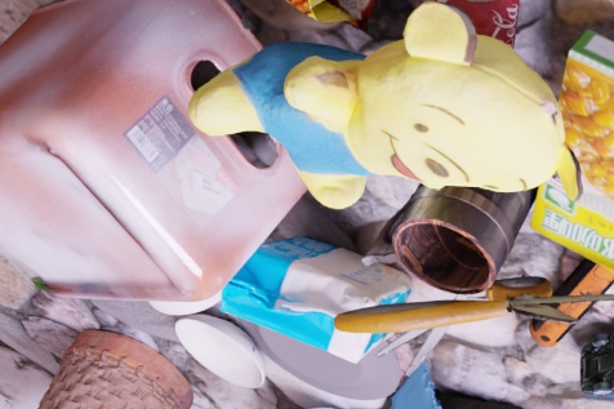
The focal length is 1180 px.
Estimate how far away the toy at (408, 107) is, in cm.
70.4
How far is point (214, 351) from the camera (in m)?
1.168
